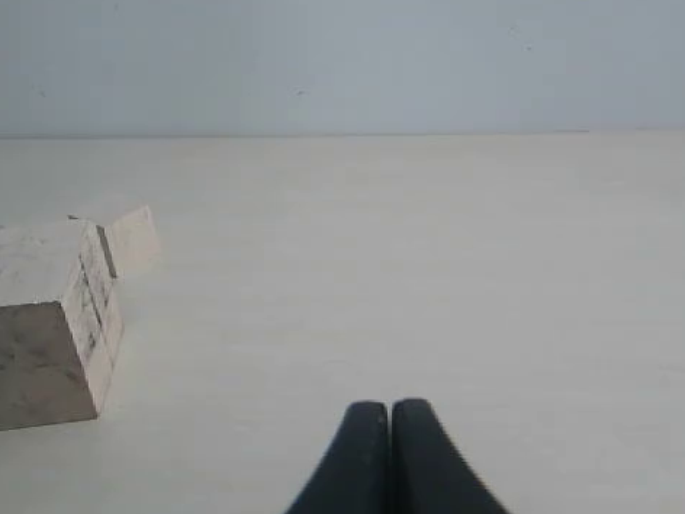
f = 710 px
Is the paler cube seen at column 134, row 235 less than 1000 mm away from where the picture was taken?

Yes

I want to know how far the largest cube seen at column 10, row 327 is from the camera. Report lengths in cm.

About 35.4 cm

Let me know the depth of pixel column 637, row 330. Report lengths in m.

About 0.419 m

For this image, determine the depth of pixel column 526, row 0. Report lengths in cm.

About 60.2 cm

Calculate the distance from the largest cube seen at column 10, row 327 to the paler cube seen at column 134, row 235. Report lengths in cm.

About 18.5 cm

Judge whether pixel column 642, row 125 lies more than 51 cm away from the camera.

Yes

